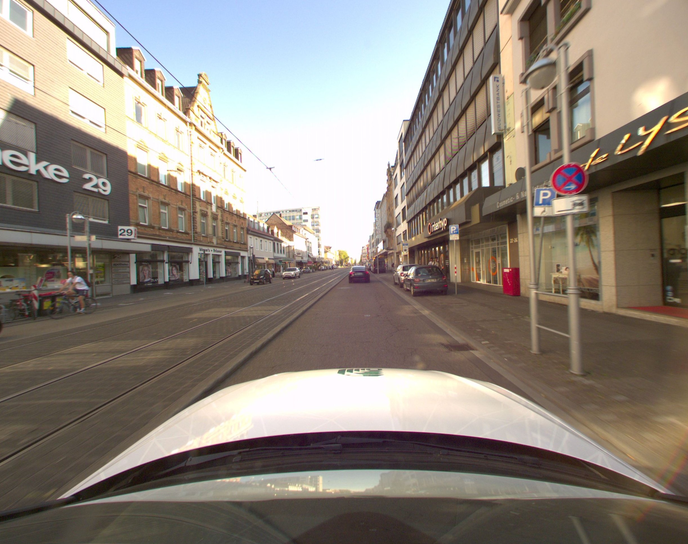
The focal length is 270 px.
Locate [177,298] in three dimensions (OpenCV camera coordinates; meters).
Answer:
(-10.32, 1.59, 17.60)

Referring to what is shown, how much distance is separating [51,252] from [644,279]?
2697 centimetres

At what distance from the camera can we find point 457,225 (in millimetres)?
12068

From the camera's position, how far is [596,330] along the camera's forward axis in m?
5.26

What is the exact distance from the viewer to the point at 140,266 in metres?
22.4

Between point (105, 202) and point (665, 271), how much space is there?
27360 millimetres

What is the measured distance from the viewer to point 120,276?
19951 millimetres

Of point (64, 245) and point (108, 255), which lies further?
point (108, 255)

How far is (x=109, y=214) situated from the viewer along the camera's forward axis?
1915 cm

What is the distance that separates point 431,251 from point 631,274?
1764 cm

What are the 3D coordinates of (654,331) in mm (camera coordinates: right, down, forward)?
(5825, 1096, 4874)

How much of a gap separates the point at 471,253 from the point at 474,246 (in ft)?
2.22

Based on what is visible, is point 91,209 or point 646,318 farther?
point 91,209

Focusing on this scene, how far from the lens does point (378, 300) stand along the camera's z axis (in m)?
11.9

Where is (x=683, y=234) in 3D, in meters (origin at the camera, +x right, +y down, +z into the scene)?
(6.47, -0.71, 4.88)

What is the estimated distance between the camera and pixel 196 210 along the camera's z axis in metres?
28.8

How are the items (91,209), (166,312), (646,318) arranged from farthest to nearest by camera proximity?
(91,209)
(166,312)
(646,318)

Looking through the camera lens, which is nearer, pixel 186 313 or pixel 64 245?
pixel 186 313

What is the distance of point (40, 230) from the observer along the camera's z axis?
15.1 m

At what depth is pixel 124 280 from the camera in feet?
66.0

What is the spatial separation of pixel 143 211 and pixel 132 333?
20016mm

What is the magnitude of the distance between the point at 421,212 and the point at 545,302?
1991 cm

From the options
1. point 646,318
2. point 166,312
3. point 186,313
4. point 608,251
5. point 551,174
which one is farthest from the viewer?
point 166,312
